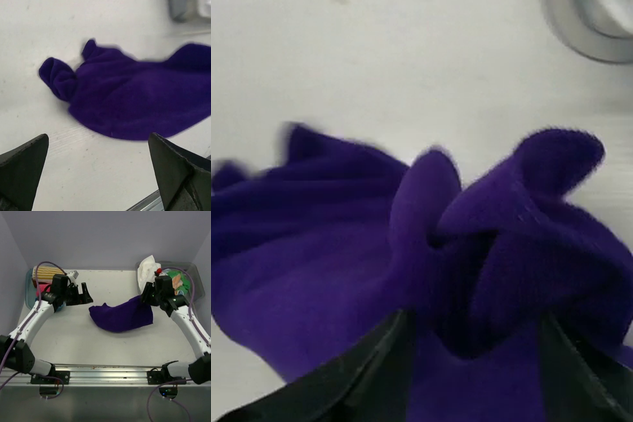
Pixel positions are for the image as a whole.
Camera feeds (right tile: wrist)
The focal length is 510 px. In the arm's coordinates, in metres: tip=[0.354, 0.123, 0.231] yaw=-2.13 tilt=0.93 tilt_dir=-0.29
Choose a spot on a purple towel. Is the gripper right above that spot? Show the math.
Purple towel: at (500, 247)
Spot straight below the gripper: (473, 322)
Error right in the image ~ 0.010 m
Error up in the image ~ 0.022 m
Image right, in the arm's axes = (cos(yaw), sin(yaw)) = (cos(-2.13), sin(-2.13)) = (-0.531, -0.848)
Image up, in the arm's axes = (-sin(yaw), cos(yaw)) = (0.848, -0.531)
Move = error right * image right + error up * image up = 0.010 * (-0.531, -0.848) + 0.022 * (0.848, -0.531) = (0.013, -0.020) m
Target = tip + move = (0.354, 0.123) + (0.013, -0.020) = (0.367, 0.103) m
Length of the move = sqrt(0.013**2 + (-0.020)**2) = 0.024 m
Lined up (within 0.02 m)? 0.024 >= 0.02, so no
